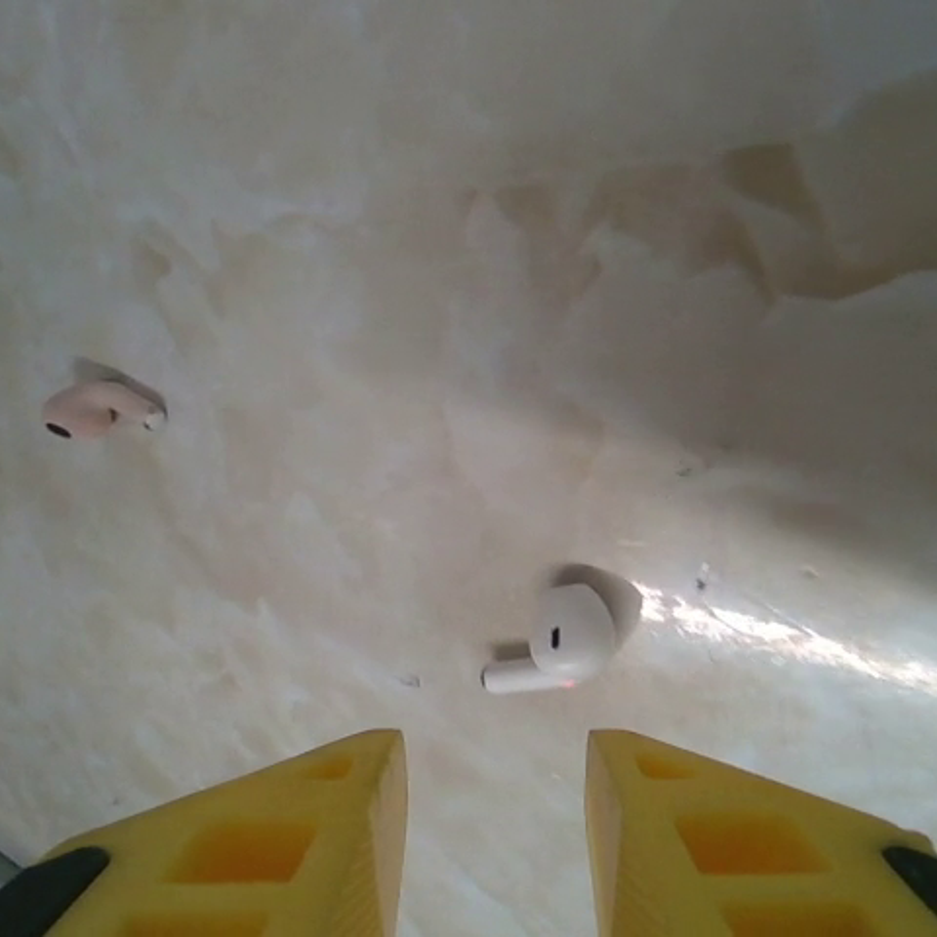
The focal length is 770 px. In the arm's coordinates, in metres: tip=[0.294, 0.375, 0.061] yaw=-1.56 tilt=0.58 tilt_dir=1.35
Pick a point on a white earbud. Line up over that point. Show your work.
White earbud: pixel (555, 641)
Where the gripper would land: (647, 604)
Offset right in the image ≈ -0.014 m
Offset up in the image ≈ -0.007 m
Image right, in the arm's axes = (cos(yaw), sin(yaw)) = (cos(-1.56), sin(-1.56)) = (0.011, -1.000)
Image up, in the arm's axes = (-sin(yaw), cos(yaw)) = (1.000, 0.011)
Move = offset right * image right + offset up * image up = -0.014 * (0.011, -1.000) + (-0.007) * (1.000, 0.011) = (-0.007, 0.014) m
New position = tip + move = (0.294, 0.375) + (-0.007, 0.014) = (0.287, 0.389) m
Length of the move = sqrt((-0.007)^2 + 0.014^2) = 0.016 m
Lined up to begin with (within 0.02 m)? 0.016 < 0.02, so yes
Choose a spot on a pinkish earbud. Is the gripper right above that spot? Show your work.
Pinkish earbud: pixel (94, 405)
Where the gripper would land: (647, 604)
Offset right in the image ≈ -0.142 m
Offset up in the image ≈ 0.020 m
Image right, in the arm's axes = (cos(yaw), sin(yaw)) = (cos(-1.56), sin(-1.56)) = (0.011, -1.000)
Image up, in the arm's axes = (-sin(yaw), cos(yaw)) = (1.000, 0.011)
Move = offset right * image right + offset up * image up = -0.142 * (0.011, -1.000) + 0.020 * (1.000, 0.011) = (0.018, 0.142) m
New position = tip + move = (0.294, 0.375) + (0.018, 0.142) = (0.312, 0.517) m
Length of the move = sqrt(0.018^2 + 0.142^2) = 0.143 m
Lined up (within 0.02 m)? 0.143 >= 0.02, so no
